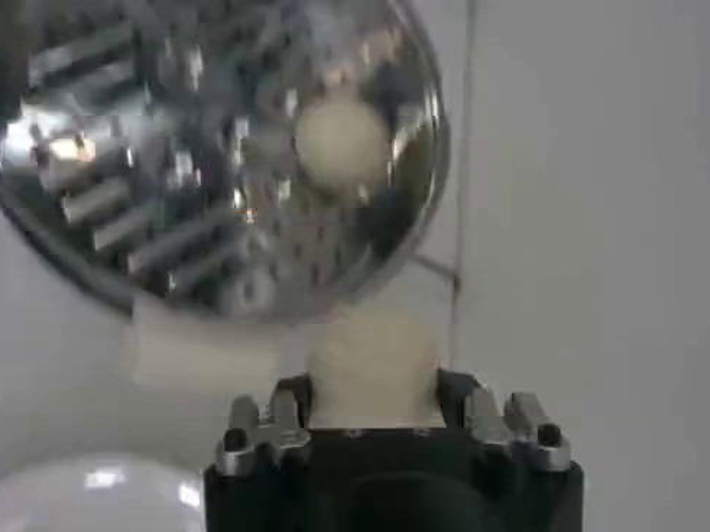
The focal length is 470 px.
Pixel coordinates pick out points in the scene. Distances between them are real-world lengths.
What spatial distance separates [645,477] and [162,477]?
38.8 centimetres

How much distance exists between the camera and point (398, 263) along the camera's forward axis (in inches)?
11.71

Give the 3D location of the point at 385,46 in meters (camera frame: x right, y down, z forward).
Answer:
(0.023, -0.168, 0.363)

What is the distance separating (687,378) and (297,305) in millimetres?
292

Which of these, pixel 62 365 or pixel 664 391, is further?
pixel 62 365

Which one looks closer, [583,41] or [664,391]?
[664,391]

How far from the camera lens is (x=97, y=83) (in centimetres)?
30.8

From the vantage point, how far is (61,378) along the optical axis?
38.8 centimetres

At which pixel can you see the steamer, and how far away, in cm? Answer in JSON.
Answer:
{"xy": [184, 146], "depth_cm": 32.8}

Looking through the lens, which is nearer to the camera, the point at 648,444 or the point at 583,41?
the point at 648,444

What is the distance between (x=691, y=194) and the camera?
376 millimetres

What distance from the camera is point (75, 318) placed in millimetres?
402

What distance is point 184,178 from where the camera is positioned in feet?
1.062

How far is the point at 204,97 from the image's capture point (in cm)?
34.2

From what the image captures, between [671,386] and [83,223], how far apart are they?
0.427 metres

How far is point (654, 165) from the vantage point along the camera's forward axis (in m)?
0.410

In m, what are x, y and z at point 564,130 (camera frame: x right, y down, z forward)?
(0.225, -0.145, 0.506)

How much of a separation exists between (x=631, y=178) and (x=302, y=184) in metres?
0.298
